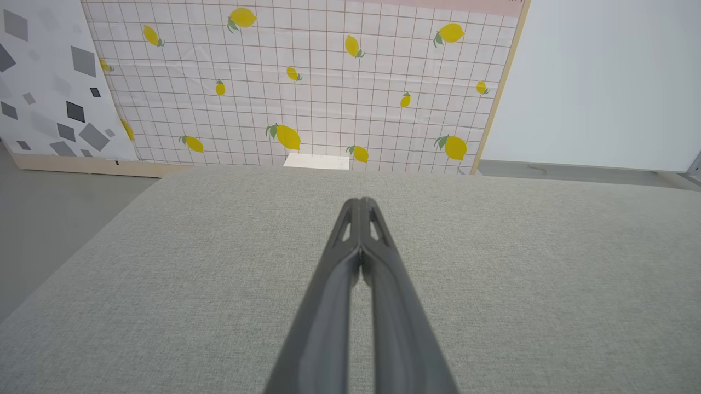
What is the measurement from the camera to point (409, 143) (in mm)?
944

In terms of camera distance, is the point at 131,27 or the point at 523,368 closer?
the point at 523,368

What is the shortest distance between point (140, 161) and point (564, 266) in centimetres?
128.4

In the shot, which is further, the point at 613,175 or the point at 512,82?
the point at 613,175

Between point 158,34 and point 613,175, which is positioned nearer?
point 158,34

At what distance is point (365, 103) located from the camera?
34.21 inches

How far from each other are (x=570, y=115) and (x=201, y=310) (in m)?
1.362

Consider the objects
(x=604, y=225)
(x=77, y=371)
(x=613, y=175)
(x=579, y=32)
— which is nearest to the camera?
(x=77, y=371)

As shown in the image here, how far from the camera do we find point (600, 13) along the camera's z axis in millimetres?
849

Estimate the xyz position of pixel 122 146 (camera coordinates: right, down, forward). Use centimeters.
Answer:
(-85.1, -14.7, 97.3)

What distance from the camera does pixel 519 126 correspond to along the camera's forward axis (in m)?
1.074

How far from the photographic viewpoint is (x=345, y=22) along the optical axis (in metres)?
0.749

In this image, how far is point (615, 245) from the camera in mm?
310

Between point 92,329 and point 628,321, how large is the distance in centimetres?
46.6

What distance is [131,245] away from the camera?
29.2cm

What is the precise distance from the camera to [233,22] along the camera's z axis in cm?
74.7

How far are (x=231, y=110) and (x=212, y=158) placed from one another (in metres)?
0.219

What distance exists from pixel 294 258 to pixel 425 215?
173 mm

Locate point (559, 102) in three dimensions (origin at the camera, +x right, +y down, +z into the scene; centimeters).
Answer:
(82.2, -32.6, 102.0)

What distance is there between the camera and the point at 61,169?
1048 mm

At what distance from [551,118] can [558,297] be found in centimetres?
108.5

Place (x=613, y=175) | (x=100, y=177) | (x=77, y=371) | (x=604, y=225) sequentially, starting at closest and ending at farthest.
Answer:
(x=77, y=371) → (x=604, y=225) → (x=100, y=177) → (x=613, y=175)

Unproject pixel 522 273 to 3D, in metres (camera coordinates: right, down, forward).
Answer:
(0.176, 0.090, 0.267)
